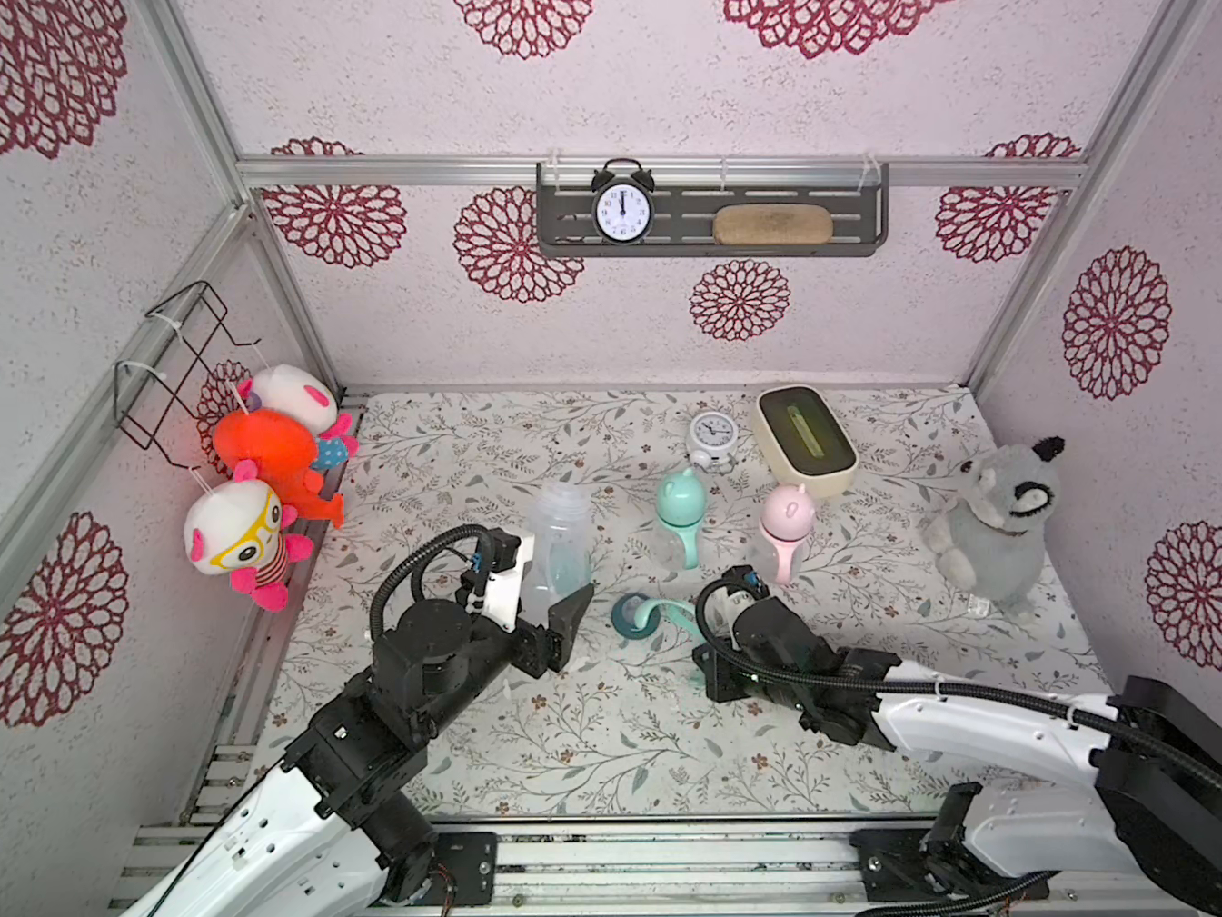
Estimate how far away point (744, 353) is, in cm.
123.8
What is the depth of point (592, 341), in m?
1.208
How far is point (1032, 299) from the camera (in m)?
1.099
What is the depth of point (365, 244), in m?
1.049
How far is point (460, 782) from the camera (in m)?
0.820
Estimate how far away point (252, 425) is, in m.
0.904
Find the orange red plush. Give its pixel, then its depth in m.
(273, 441), 0.905 m
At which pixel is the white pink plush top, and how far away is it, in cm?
(279, 388), 95.4 cm
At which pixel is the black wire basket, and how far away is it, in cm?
(143, 399), 73.7 cm
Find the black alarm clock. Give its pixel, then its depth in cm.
(623, 210), 91.6 cm
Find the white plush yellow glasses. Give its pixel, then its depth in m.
(237, 527), 0.812 m
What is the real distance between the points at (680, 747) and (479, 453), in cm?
57.3
